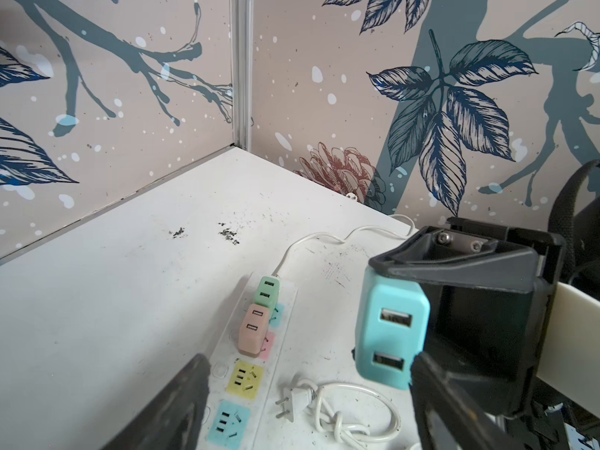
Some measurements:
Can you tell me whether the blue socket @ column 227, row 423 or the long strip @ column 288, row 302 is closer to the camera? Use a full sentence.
The nearer to the camera, of the blue socket @ column 227, row 423 and the long strip @ column 288, row 302, is the blue socket.
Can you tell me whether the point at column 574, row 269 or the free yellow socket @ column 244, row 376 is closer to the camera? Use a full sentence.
The nearer to the camera, of the point at column 574, row 269 and the free yellow socket @ column 244, row 376, is the point at column 574, row 269.
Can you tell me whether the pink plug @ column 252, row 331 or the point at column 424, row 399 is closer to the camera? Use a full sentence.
The nearer to the camera, of the pink plug @ column 252, row 331 and the point at column 424, row 399, is the point at column 424, row 399.
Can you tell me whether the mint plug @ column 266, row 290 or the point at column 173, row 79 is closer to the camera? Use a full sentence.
The nearer to the camera, of the mint plug @ column 266, row 290 and the point at column 173, row 79, is the mint plug @ column 266, row 290.
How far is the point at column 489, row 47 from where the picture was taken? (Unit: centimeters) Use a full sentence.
The camera is separated from the point at column 489, row 47 by 41.1 centimeters.
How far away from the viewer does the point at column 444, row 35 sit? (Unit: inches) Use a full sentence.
Along the camera's viewing axis, the point at column 444, row 35 is 17.0 inches out.
